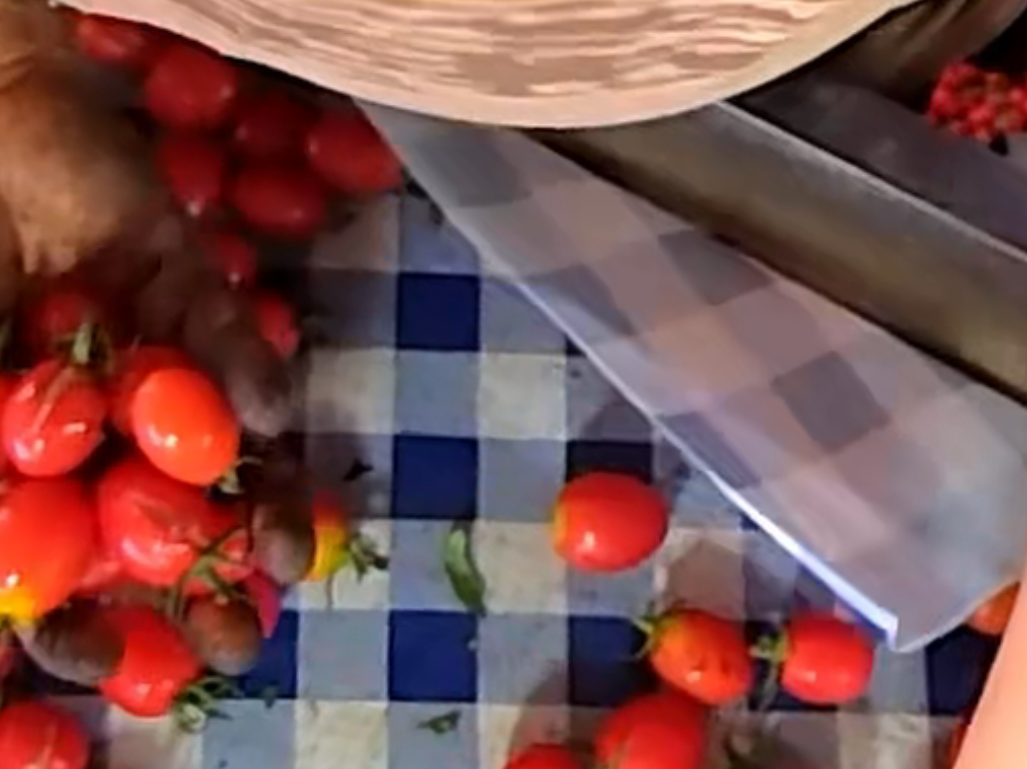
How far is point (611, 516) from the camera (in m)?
0.406
